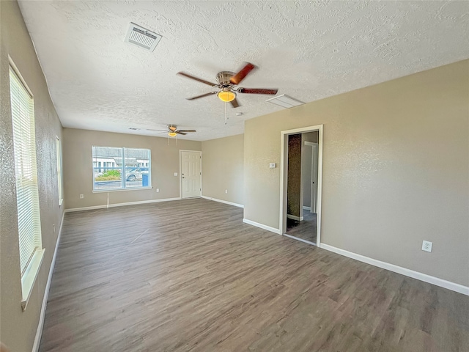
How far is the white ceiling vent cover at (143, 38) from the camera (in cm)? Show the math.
Edge pixels: (127, 30), (157, 44)
Actual span ≈ 29.8 cm
Span in the image = √((157 - 127)² + (44 - 30)²) = 33 px
Focal length ≈ 190 px
Depth = focal length · actual span / span in the image = 190 · 29.8 / 33 = 171.6 cm
